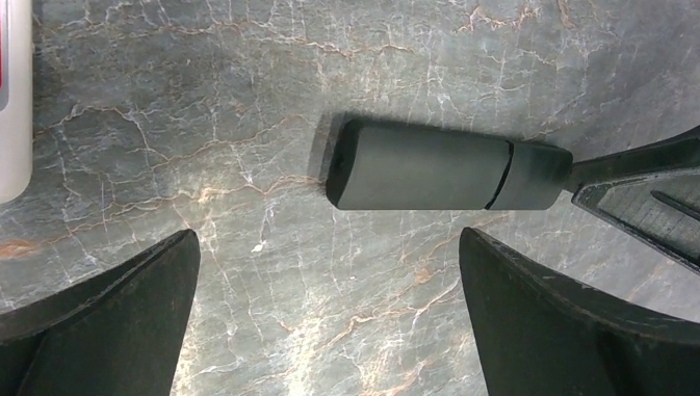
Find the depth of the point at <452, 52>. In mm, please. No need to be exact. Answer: around 198 mm
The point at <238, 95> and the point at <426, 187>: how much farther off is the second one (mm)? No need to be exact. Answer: around 52 mm
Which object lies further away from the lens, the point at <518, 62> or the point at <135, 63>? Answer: the point at <518, 62>
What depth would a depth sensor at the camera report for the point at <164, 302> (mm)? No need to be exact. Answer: around 116 mm
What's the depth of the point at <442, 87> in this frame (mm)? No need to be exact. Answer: around 204 mm
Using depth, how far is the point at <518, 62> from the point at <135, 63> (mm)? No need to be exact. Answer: around 175 mm
